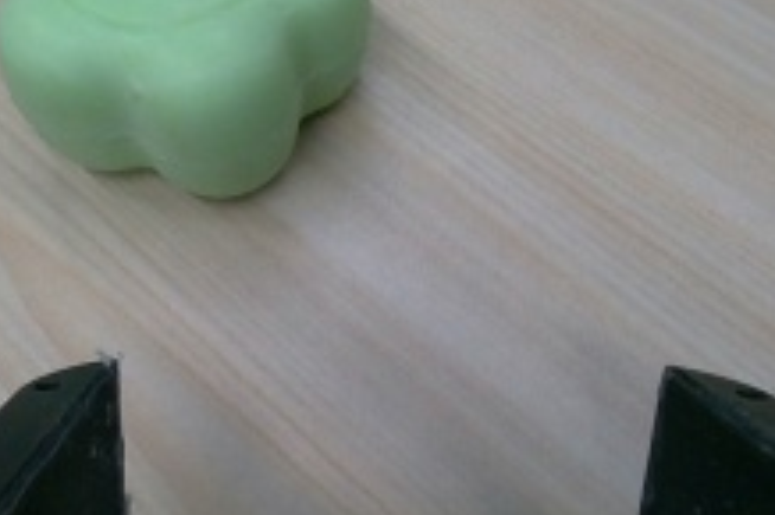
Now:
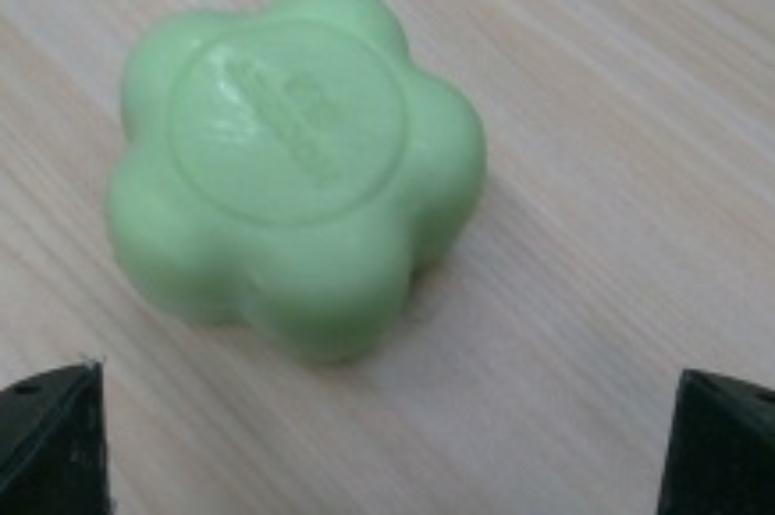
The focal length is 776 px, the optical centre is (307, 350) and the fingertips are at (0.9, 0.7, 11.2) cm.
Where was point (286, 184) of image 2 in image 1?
out of view
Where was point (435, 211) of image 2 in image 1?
[312, 18]
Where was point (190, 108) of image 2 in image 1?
out of view
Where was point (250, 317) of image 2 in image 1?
[146, 144]
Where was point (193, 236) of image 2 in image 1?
[75, 50]
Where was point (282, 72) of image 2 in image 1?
out of view
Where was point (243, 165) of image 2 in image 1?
out of view
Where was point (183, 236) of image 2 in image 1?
[64, 51]
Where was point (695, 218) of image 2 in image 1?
[602, 50]
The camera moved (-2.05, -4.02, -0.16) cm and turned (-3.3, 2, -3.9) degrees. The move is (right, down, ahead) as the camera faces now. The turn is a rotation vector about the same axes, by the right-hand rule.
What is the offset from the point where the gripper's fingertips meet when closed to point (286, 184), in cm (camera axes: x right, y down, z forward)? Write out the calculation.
Match in image 1: out of view, so can't triangulate
Depth by eye ~ 12.1 cm
Right of the camera = (x - centre x) * depth / focal length = (286 - 307) * 12.1 / 776 = -0.3 cm
Down from the camera = (y - centre y) * depth / focal length = (184 - 350) * 12.1 / 776 = -2.6 cm
From the fingertips = (right, down, depth) - fingertips = (-0.3, -2.6, 12.1) - (0.9, 0.7, 11.2) = (-1.2, -3.3, 0.9) cm
If I closed now, would that point be between the fingertips? no
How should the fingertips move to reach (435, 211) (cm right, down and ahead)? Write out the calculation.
Match in image 1: (312, 18)
Lens distortion: small
With the camera's turn undone = (312, 18) rotated by (3.3, -2, 3.9) degrees = (309, -36)
Shift in y = -36 - 211 = -247 px
Pixels from centre = -36 - 350 = -386 px
Depth = (focal length * move down - pixels from centre * move ahead) / shift = (776 * (-4.02) - (-386) * (-0.16)) / (-247) = (-3119.52 - 61.76) / (-247) = -3181.28 / (-247) = 12.9 cm
Right of the camera = (x - centre x) * depth / focal length = (435 - 307) * 12.9 / 776 = 2.1 cm
Down from the camera = (y - centre y) * depth / focal length = (211 - 350) * 12.9 / 776 = -2.3 cm
From the fingertips = (right, down, depth) - fingertips = (2.1, -2.3, 12.9) - (0.9, 0.7, 11.2) = (1.2, -3.0, 1.7) cm
If I closed now, would that point be between the fingertips? no
